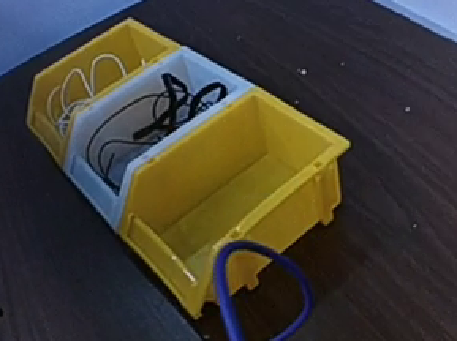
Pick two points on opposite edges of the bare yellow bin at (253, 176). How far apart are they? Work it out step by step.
Physical size ≈ 18.8 cm
Edge pixels: (143, 260), (326, 128)
Apparent size = √((326 - 143)² + (260 - 128)²) = 226 px
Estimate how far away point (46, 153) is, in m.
0.611
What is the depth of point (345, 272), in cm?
43.5
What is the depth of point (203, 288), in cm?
39.2
